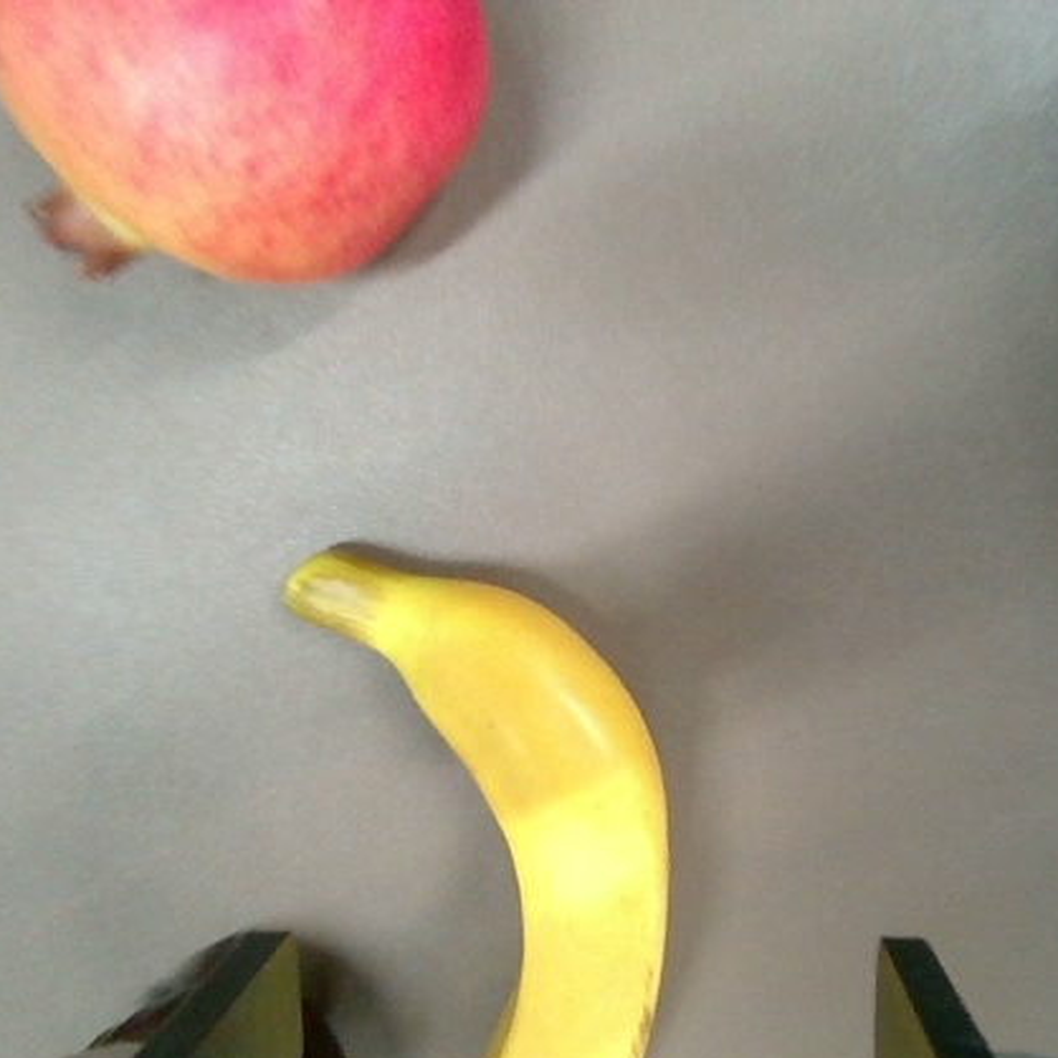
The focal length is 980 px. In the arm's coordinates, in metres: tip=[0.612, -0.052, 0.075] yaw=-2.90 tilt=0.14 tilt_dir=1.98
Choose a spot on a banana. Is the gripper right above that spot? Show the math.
Banana: pixel (553, 864)
Going straight down, the gripper lands at: (595, 856)
Gap right in the picture ≈ -0.010 m
Gap up in the picture ≈ -0.002 m
Picture right, in the arm's axes = (cos(yaw), sin(yaw)) = (cos(-2.90), sin(-2.90)) = (-0.971, -0.239)
Picture up, in the arm's axes = (-sin(yaw), cos(yaw)) = (0.239, -0.971)
Move = gap right × picture right + gap up × picture up = -0.010 × (-0.971, -0.239) + (-0.002) × (0.239, -0.971) = (0.009, 0.004) m
Target = tip + move = (0.612, -0.052) + (0.009, 0.004) = (0.621, -0.048) m
Length of the move = √(0.009² + 0.004²) = 0.010 m
Lined up (within 0.02 m)? 0.010 < 0.02, so yes
